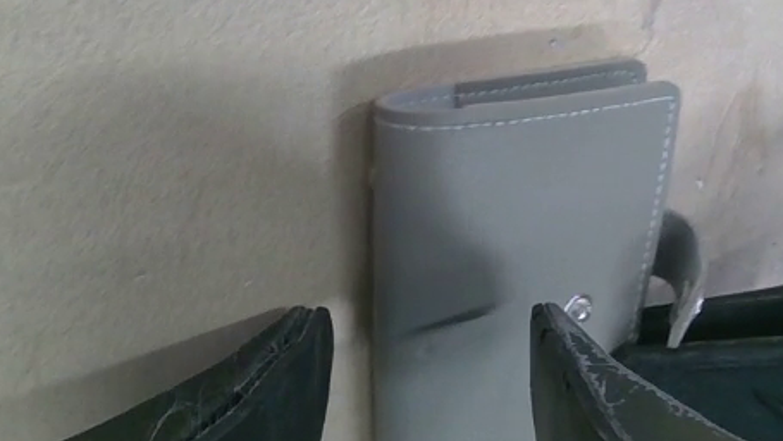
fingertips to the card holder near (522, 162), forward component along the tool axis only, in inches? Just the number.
1
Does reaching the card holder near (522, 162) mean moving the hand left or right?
right
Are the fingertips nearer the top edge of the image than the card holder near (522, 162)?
no
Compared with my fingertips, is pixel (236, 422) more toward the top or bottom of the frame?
bottom
